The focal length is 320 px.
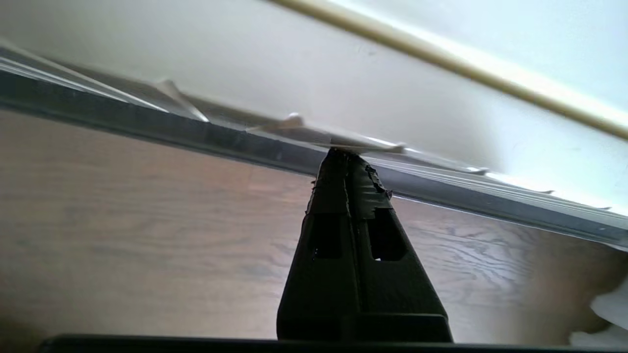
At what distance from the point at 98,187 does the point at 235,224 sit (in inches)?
7.43

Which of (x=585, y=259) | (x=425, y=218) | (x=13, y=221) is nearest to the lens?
(x=13, y=221)

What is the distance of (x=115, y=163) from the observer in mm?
420

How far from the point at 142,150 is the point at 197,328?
28.0 cm

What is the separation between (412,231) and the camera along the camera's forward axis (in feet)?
1.851

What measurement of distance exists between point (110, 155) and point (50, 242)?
138mm

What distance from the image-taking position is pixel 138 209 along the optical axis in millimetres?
436

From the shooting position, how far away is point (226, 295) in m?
0.488

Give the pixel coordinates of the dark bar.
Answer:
[196, 135]

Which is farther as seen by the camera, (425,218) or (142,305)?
(425,218)

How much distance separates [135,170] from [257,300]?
267 mm

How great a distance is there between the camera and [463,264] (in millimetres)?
613

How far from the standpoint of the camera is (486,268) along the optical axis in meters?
0.633

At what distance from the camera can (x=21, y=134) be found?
1.268 feet

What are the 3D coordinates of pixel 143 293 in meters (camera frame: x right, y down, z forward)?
(-0.249, 0.168, 0.452)

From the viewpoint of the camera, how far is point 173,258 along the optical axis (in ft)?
1.504

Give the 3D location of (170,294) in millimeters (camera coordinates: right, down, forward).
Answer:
(-216, 174, 464)

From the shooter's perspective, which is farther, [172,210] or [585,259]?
[585,259]
